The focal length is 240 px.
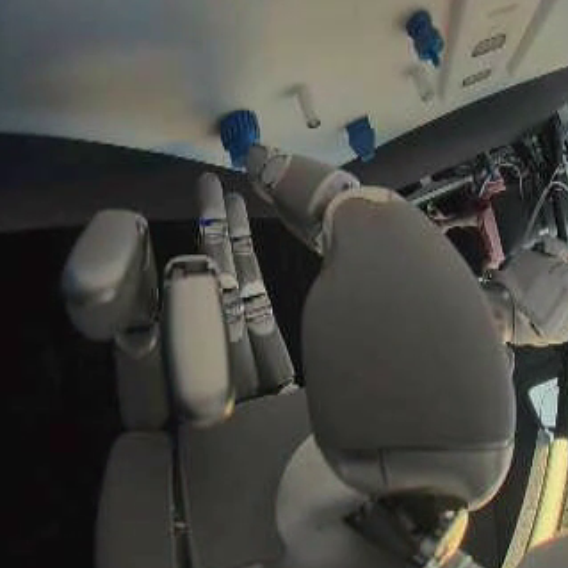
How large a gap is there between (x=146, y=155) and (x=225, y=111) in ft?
0.18

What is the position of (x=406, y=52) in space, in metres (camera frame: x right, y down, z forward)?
(0.068, -0.102, 0.097)

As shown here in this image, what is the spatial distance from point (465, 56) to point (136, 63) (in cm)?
17.4

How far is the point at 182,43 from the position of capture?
0.217 feet

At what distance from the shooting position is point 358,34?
3.26 inches

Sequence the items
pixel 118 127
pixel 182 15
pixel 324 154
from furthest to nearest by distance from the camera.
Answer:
pixel 324 154 → pixel 118 127 → pixel 182 15

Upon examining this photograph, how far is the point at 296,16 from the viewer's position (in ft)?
0.23

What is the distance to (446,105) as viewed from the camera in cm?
16.3

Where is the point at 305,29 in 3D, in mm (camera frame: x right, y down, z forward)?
(8, -83, 76)

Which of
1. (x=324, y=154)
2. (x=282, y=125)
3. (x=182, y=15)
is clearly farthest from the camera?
(x=324, y=154)

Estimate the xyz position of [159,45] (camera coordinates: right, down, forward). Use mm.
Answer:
(-47, -67, 62)

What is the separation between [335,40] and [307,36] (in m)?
0.01

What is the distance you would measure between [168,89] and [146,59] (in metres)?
0.02

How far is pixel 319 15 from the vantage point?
0.229ft

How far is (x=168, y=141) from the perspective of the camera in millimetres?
119

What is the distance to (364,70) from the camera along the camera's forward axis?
0.356 ft

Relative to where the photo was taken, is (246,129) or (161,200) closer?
(246,129)

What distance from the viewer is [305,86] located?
112 millimetres

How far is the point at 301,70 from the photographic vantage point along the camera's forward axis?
0.10m

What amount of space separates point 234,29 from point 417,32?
3.35 inches

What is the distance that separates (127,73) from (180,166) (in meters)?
0.09

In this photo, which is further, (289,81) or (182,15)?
(289,81)
